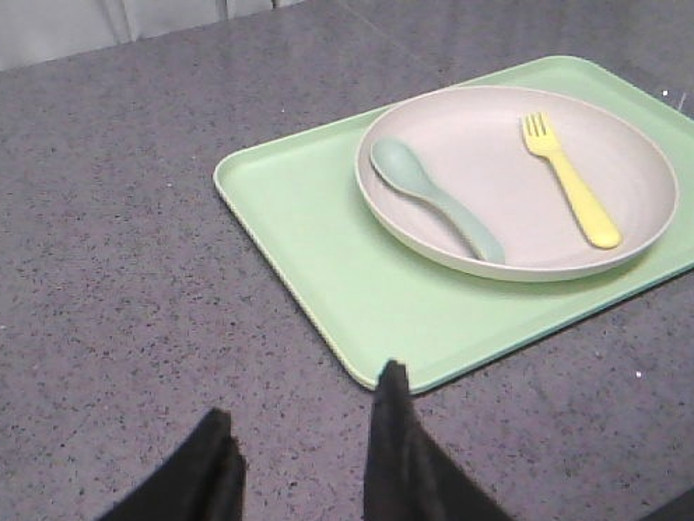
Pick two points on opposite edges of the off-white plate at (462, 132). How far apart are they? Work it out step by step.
Real size ≈ 22.0 cm
Edges: (357, 162), (675, 207)
Apparent size = √((675 - 357)² + (207 - 162)²) = 321 px
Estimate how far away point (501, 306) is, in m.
0.44
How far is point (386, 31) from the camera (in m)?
0.72
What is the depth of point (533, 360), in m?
0.41
